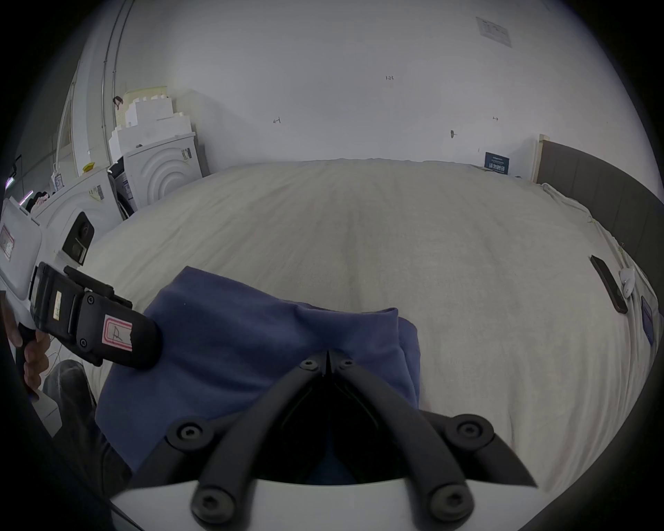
The estimated depth of the surface at column 192, row 209 from the camera is 430 mm.
Of the two, the surface at column 352, row 393 and the surface at column 241, row 334, the farther is the surface at column 241, row 334.
In this image, the depth of the surface at column 273, row 338 is roughly 131 mm.
Relative to the camera, the surface at column 269, row 311 sits at a depth of 147 mm.
The photo places the surface at column 480, row 181 at a depth of 511 mm.
Looking through the camera, the surface at column 395, row 194 is about 371 mm away.
